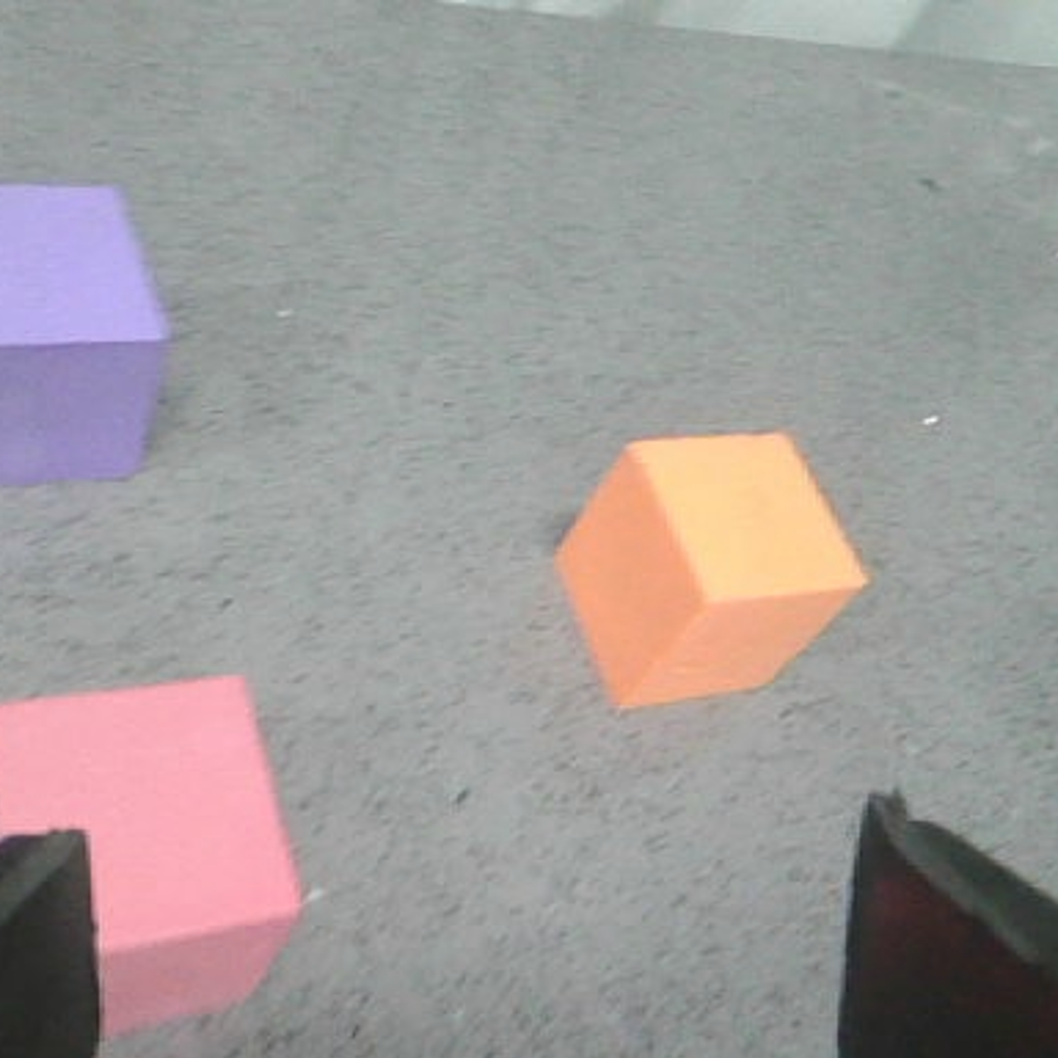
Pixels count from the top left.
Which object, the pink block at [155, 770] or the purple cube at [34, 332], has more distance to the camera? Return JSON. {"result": "purple cube"}
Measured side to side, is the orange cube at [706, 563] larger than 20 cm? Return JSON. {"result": false}
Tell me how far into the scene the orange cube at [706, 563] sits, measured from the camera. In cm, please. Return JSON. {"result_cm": 38.2}
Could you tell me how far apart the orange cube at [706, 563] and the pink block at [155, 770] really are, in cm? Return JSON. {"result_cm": 16.8}
